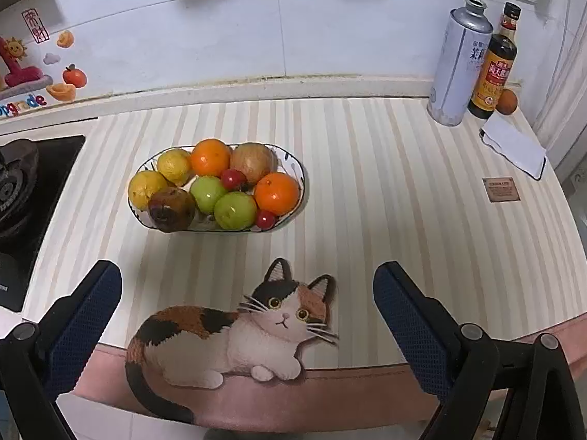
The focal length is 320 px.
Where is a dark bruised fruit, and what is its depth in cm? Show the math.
Position in the image: (171, 208)
Edges: (147, 209), (195, 209)
Size in the image = 195 - 147 = 48 px
Real size ≈ 6.5 cm
Depth = focal length · real size / size in the image = 320 · 6.5 / 48 = 43.3 cm
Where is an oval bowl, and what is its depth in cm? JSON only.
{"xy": [298, 173], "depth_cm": 47.5}
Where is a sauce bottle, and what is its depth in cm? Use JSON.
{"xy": [495, 65], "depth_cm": 42.1}
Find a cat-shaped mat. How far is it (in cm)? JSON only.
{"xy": [233, 331], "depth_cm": 37.2}
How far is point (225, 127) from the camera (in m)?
0.590
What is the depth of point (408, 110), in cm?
55.5
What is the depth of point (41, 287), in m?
0.437
